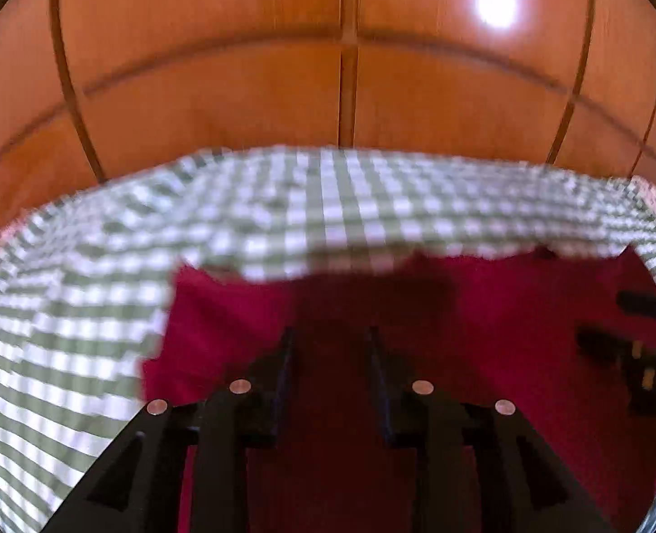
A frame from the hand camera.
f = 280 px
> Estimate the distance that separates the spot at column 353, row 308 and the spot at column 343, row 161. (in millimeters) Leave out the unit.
206
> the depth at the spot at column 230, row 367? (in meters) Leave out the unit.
0.116
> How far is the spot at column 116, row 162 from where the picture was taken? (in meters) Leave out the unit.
0.298
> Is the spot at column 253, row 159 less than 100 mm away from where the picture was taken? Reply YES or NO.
NO
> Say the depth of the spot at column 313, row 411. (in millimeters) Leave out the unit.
105
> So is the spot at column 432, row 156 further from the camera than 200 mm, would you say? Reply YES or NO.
YES
